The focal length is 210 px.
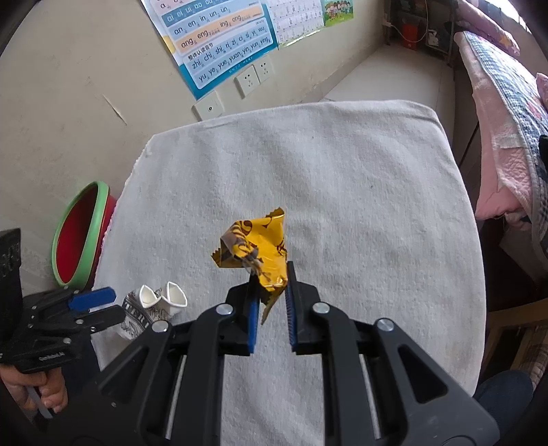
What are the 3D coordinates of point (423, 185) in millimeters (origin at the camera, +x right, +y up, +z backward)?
(175, 35, -197)

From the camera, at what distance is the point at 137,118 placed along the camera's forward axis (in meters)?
0.411

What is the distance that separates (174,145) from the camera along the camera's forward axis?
337 mm

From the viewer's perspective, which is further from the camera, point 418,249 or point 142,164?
point 142,164

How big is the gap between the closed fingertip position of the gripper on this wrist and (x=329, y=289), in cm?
7.7

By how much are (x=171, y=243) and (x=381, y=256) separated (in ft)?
0.789

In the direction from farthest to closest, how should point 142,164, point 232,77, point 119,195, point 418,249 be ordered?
point 232,77
point 119,195
point 142,164
point 418,249

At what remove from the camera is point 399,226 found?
186 millimetres

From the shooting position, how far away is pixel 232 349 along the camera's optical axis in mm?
67

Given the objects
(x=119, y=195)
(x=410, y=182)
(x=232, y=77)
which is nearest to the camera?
(x=410, y=182)

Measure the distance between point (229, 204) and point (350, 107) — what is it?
226 millimetres

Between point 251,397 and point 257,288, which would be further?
point 251,397

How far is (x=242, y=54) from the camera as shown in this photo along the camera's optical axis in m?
0.531

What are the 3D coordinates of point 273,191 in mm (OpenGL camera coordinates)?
(1, 27, -240)

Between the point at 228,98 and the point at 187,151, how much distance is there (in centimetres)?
39.2

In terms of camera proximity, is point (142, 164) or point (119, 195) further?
point (119, 195)

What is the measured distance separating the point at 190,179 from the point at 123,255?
156 millimetres

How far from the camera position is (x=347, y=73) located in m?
1.057

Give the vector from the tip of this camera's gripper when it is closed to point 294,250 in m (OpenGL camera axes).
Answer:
(0.021, 0.003, -0.074)

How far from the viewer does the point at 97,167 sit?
1.248 ft

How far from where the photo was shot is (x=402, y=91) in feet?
3.018

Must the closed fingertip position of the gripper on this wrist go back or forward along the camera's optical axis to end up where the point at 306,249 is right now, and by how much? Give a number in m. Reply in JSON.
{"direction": "forward", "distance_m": 0.072}

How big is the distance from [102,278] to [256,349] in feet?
0.882

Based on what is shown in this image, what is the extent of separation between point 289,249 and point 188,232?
0.127 metres

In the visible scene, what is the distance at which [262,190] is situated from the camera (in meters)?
0.246

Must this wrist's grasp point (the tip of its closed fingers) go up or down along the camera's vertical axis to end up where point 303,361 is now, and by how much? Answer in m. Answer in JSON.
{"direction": "down", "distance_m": 0.093}

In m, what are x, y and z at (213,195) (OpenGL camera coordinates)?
(-0.074, 0.026, -0.259)
